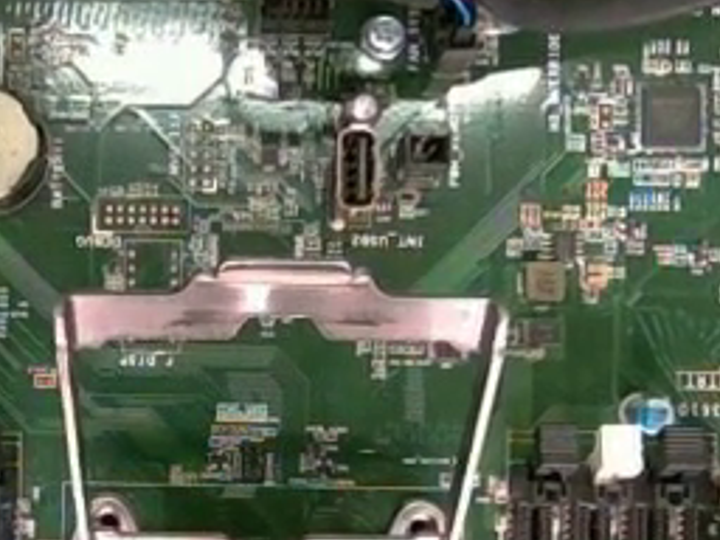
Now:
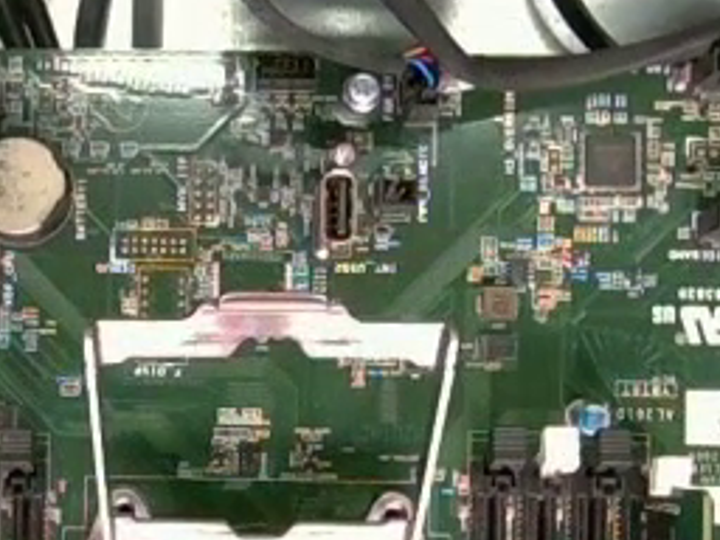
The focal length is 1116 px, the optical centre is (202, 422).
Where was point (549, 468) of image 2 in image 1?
[606, 473]
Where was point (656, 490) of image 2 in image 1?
out of view
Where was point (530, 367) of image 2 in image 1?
[578, 355]
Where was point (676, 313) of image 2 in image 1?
out of view
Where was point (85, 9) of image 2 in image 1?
out of view
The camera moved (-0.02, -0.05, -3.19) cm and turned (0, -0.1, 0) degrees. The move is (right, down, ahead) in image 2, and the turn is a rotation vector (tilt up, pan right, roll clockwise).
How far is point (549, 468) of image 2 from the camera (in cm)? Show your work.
Same point in image 1: (606, 473)
Lens distortion: small
With the camera's turn undone = (606, 473) rotated by (0, 0.1, 0) degrees = (608, 473)
Disparity in x = 608 - 549 = 59 px
Pixels from centre = 608 - 202 = 406 px
Depth = (focal length · move right - pixels from centre · move ahead) / disparity = (1116 · (-0.02) - 406 · (-3.19)) / 59 = (-22.32 - (-1295.14)) / 59 = 1272.82 / 59 = 21.6 cm
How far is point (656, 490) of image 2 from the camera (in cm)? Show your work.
Same point in image 1: out of view, so can't triangulate
Depth by eye ≈ 21.0 cm
